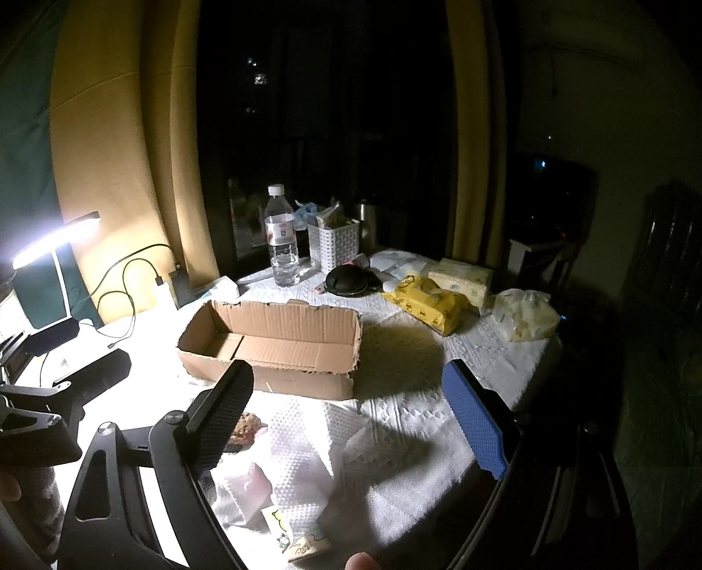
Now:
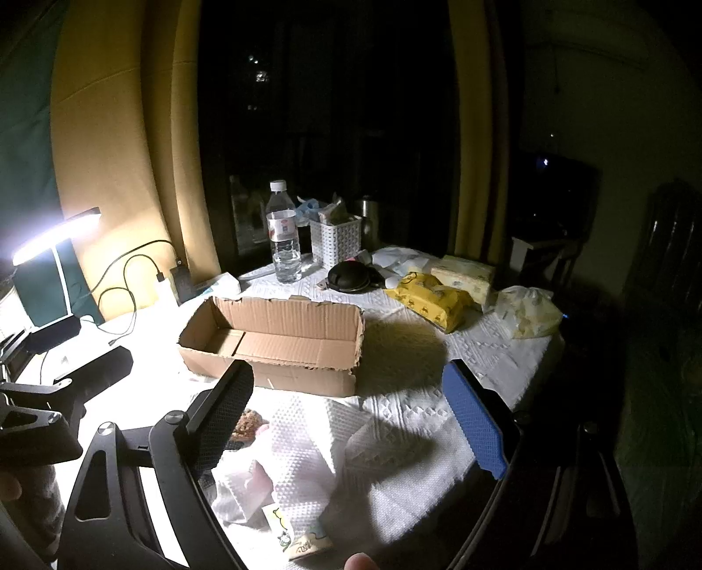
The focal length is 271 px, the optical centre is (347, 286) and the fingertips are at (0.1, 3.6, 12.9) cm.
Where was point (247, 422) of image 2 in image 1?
[246, 425]
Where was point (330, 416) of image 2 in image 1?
[328, 419]
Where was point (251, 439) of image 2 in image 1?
[250, 442]
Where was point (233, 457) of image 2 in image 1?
[232, 460]
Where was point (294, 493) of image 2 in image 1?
[292, 495]
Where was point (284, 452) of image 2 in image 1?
[283, 454]
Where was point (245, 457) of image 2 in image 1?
[244, 460]
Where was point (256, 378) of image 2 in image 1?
[256, 380]
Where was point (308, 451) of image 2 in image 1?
[307, 453]
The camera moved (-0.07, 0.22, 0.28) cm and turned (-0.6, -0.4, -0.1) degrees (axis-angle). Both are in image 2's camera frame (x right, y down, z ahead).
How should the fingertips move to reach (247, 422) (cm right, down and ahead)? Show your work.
Same point in image 1: (246, 425)
Lens distortion: too large to triangulate
Depth by eye ≈ 25.2 cm
Right of the camera ≈ -10.8 cm
Down from the camera ≈ 14.7 cm
From the fingertips = (right, down, depth) − fingertips = (-10.8, 14.7, 25.2) − (0.1, 3.6, 12.9) = (-10.9, 11.1, 12.3) cm
If I closed now, would that point be between the fingertips? no
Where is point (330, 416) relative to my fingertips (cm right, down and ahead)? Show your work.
Same point in image 1: (328, 419)
Lens distortion: small
With the camera's turn undone = (328, 419) rotated by (0.6, 0.4, 0.1) degrees = (330, 415)
Parallax in y = 415 − 416 = -1 px, too small to triangulate
Depth by eye ≈ 24.0 cm
Right of the camera ≈ -1.7 cm
Down from the camera ≈ 12.6 cm
From the fingertips = (right, down, depth) − fingertips = (-1.7, 12.6, 24.0) − (0.1, 3.6, 12.9) = (-1.8, 9.0, 11.1) cm
If I closed now, would that point be between the fingertips? no
